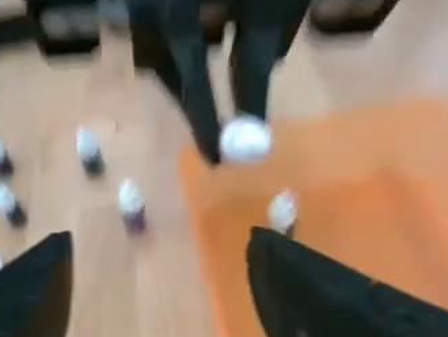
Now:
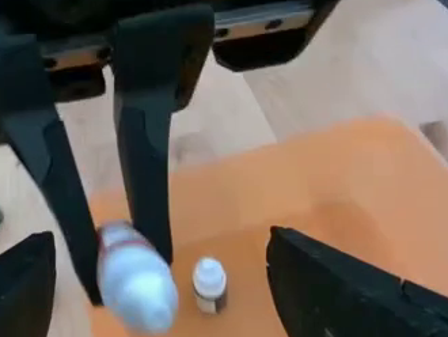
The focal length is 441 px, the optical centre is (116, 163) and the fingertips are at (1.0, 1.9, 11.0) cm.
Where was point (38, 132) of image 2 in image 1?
[190, 53]
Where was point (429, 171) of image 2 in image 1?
out of view
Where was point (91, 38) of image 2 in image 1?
out of view
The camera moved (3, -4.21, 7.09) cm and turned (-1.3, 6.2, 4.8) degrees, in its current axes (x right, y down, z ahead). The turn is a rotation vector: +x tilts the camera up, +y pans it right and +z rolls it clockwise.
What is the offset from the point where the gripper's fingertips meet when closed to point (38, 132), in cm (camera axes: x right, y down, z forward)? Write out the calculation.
In image 1: (190, 53)
Lens distortion: small
With the camera's turn undone = (190, 53) rotated by (1.3, -6.2, -4.8) degrees = (132, 40)
Disparity in x = 132 - 38 = 94 px
Pixels from centre = 132 - 116 = 16 px
Depth = (focal length * move right - pixels from centre * move ahead) / disparity = (441 * 3 - 16 * 7.09) / 94 = (1323 - 113.44) / 94 = 1209.56 / 94 = 12.9 cm
Right of the camera = (x - centre x) * depth / focal length = (38 - 116) * 12.9 / 441 = -2.3 cm
Down from the camera = (y - centre y) * depth / focal length = (132 - 163) * 12.9 / 441 = -0.9 cm
From the fingertips = (right, down, depth) - fingertips = (-2.3, -0.9, 12.9) - (1.0, 1.9, 11.0) = (-3.3, -2.8, 1.9) cm
Between the fingers? no
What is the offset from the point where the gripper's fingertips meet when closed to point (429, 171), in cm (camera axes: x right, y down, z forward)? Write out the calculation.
In image 1: out of view, so can't triangulate
Depth: about 22.0 cm
Right of the camera: about 15.8 cm
Down from the camera: about 0.4 cm
From the fingertips = (right, down, depth) - fingertips = (15.8, 0.4, 22.0) - (1.0, 1.9, 11.0) = (14.8, -1.5, 11.0) cm
Between the fingers? no
